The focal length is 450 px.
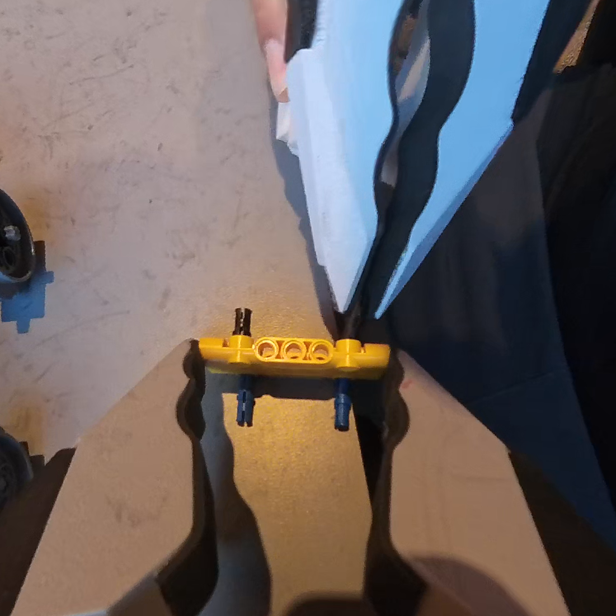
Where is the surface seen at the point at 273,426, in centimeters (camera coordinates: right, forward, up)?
(-1.2, 14.6, -4.1)

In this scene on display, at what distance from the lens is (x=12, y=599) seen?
5.6 cm

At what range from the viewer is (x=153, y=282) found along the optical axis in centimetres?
16.8

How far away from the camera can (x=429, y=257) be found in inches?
10.56

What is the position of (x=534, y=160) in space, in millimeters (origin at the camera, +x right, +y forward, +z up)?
(130, 286, 80)

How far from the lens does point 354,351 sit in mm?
132

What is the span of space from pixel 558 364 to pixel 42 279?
0.236 m

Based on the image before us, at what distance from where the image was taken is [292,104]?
12.5 cm

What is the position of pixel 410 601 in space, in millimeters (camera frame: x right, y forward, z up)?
(16, 62, -45)

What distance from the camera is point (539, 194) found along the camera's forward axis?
27.4 centimetres

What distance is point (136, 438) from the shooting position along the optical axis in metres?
0.089

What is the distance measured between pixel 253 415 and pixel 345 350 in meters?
0.040

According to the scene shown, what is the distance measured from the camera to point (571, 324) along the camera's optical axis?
232 mm

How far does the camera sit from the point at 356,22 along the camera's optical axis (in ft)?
0.384
